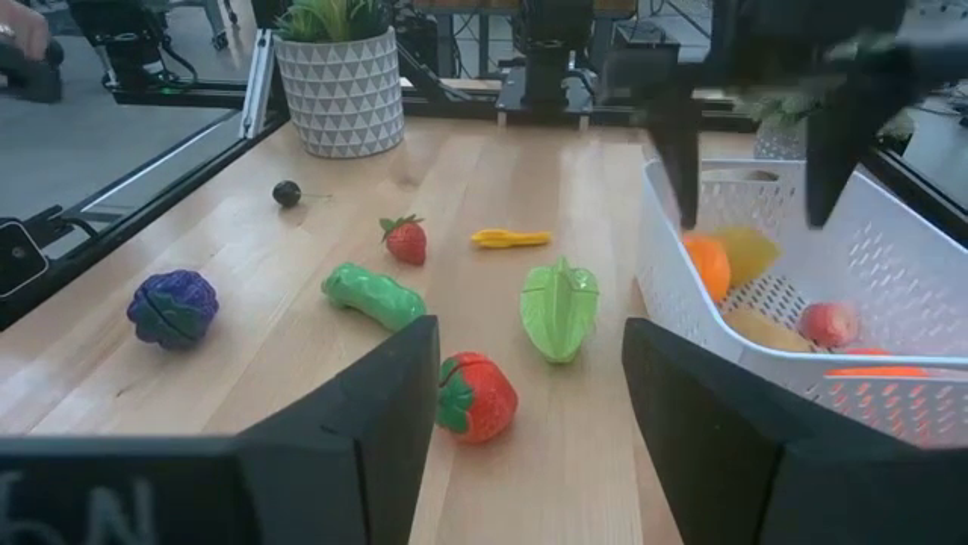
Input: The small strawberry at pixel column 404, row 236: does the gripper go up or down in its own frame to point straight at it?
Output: down
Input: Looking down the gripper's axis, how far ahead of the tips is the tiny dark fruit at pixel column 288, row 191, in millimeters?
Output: 367
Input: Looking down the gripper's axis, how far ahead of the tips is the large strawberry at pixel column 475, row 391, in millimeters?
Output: 113
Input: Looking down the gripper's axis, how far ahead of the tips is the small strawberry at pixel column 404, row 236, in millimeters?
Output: 276
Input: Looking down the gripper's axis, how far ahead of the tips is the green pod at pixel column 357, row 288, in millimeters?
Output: 213
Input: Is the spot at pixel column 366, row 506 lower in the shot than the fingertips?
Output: yes
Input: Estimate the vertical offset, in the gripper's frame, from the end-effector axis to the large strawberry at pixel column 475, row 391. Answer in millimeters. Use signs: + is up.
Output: -87
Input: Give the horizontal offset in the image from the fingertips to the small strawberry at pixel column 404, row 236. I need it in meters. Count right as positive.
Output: -0.072
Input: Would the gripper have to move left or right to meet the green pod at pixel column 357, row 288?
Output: left
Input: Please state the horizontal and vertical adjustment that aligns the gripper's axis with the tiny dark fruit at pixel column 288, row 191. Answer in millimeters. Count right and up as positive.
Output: [-195, -38]
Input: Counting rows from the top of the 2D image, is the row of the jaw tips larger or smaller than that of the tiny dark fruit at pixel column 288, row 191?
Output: larger
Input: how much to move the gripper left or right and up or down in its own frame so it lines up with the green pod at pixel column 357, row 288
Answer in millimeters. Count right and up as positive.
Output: [-95, -73]
